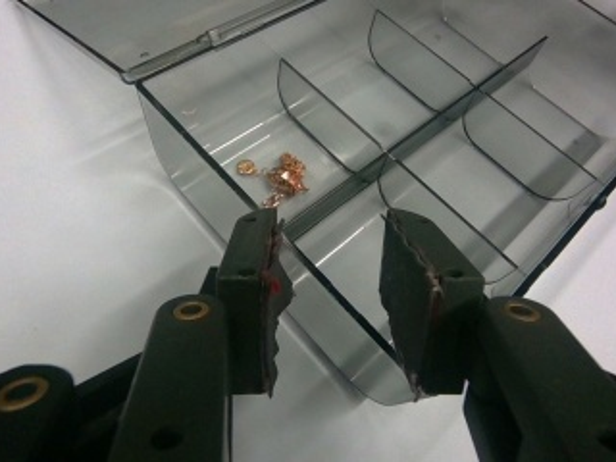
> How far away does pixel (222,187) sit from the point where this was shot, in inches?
4.8 inches
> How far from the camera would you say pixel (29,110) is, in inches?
6.7 inches
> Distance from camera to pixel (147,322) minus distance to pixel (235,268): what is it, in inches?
2.5 inches
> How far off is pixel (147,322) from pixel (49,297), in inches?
1.4 inches
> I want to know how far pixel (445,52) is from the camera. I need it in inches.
8.9 inches
